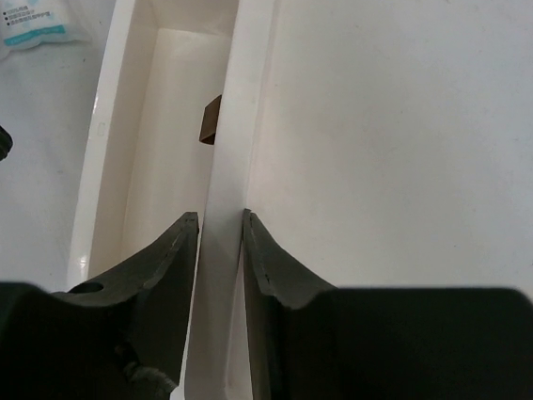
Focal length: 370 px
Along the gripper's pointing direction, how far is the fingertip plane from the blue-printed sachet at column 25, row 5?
It's 287 mm.
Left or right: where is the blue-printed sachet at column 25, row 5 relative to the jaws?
Left!
